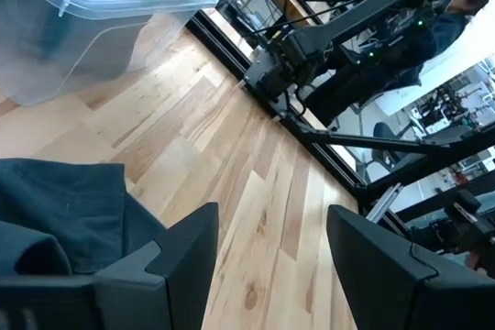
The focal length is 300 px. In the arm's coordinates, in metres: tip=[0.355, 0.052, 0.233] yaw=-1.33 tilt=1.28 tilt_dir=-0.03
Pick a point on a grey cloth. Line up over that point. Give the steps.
Grey cloth: at (51, 219)
Going straight down, the gripper lands: below the image
Gap right in the image: about -0.061 m
Gap up in the image: about 0.078 m
Image right, in the arm's axes = (cos(yaw), sin(yaw)) = (cos(-1.33), sin(-1.33)) = (0.238, -0.971)
Image up, in the arm's axes = (-sin(yaw), cos(yaw)) = (0.971, 0.238)
Move = gap right * image right + gap up * image up = -0.061 * (0.238, -0.971) + 0.078 * (0.971, 0.238) = (0.061, 0.078) m
Target = tip + move = (0.355, 0.052) + (0.061, 0.078) = (0.416, 0.130) m
Length of the move = sqrt(0.061^2 + 0.078^2) = 0.099 m
Lined up to begin with (within 0.02 m)? 0.099 >= 0.02, so no
